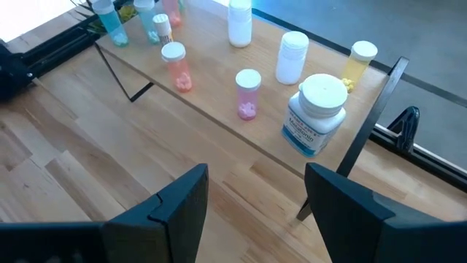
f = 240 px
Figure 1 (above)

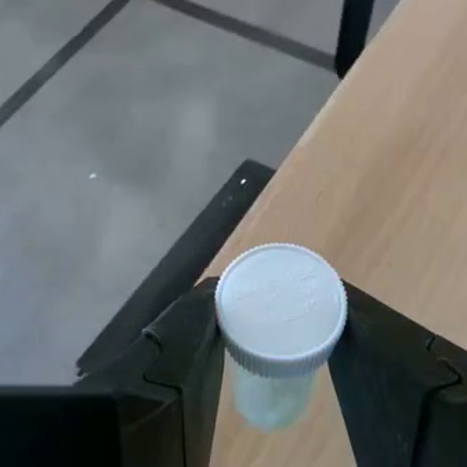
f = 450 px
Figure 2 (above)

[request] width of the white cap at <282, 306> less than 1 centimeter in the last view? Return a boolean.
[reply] False
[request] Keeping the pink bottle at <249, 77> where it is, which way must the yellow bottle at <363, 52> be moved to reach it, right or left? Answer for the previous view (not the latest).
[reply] Left.
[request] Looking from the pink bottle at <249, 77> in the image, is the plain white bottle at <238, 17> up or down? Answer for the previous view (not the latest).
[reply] Up.
